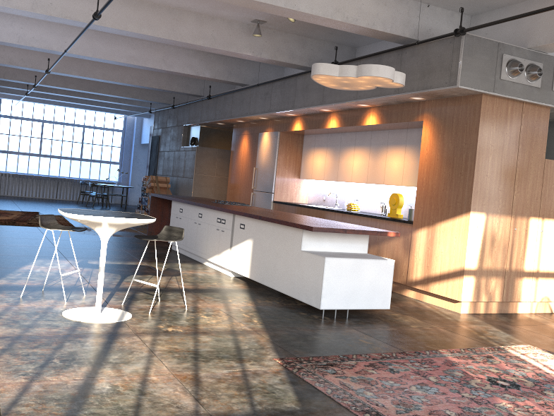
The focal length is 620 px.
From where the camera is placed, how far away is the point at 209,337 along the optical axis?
17.8 feet

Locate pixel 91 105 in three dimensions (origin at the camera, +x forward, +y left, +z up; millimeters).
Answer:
(21414, 6352, 3503)

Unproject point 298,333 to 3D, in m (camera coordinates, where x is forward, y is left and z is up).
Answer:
(5.85, -0.21, -1.17)

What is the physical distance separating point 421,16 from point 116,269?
5.35 m

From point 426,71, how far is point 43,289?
17.0 feet

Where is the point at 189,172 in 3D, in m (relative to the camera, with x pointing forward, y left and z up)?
(15.99, 2.24, 0.90)

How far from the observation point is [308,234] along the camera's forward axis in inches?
278

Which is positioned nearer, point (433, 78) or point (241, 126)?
point (433, 78)

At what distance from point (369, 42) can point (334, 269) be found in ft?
18.1

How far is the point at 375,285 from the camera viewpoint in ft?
22.5

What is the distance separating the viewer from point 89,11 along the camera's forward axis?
920cm

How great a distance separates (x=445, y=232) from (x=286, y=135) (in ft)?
17.5

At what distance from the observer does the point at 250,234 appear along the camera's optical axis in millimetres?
8313

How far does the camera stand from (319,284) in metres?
6.61

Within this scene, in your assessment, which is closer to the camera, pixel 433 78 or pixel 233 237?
pixel 433 78

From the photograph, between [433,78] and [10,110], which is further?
[10,110]

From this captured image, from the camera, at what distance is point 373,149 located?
1052 centimetres

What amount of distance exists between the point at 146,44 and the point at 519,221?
26.4 feet

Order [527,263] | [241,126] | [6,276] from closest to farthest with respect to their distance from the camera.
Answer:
[6,276] → [527,263] → [241,126]

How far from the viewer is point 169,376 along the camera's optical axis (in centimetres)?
426

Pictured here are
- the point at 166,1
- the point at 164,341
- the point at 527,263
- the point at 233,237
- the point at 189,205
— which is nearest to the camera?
the point at 164,341

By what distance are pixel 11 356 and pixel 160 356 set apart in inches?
40.5

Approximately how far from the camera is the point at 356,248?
7.35 m
